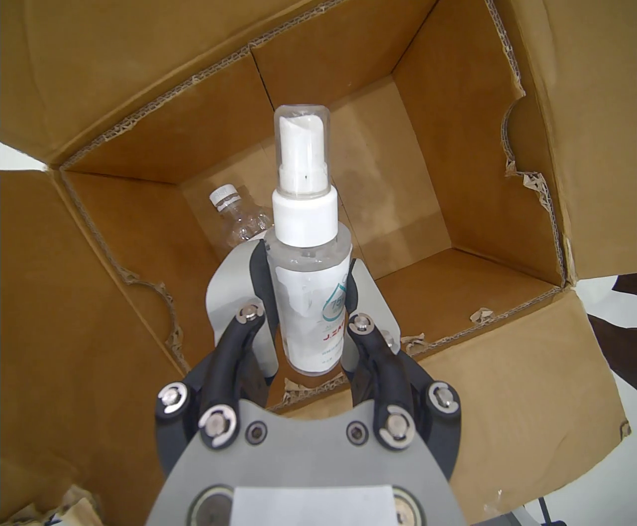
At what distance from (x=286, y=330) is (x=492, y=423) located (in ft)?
0.529

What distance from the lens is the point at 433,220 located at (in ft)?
0.997

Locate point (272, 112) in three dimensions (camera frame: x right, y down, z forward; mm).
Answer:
(-36, -147, 225)

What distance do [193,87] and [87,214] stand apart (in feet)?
0.361

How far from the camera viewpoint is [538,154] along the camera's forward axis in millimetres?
150

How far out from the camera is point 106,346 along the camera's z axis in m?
0.133

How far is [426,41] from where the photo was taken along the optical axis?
0.186m

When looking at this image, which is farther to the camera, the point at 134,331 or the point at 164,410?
the point at 134,331

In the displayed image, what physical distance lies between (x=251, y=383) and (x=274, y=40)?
18.2 centimetres

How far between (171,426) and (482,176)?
26.6 centimetres

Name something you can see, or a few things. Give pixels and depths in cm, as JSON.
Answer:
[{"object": "white cap", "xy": [224, 194], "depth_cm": 25.4}, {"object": "open brown cardboard box", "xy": [447, 149], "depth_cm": 23.3}]

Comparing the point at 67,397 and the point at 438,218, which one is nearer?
the point at 67,397

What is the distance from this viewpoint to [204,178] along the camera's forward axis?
288mm

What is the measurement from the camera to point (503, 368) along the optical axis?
163mm

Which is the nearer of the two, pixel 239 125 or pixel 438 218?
pixel 239 125

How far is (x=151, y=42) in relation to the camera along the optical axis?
110 mm

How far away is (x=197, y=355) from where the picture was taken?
0.198m

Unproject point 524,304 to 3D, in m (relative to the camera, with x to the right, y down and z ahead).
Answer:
(0.162, 0.029, 0.171)
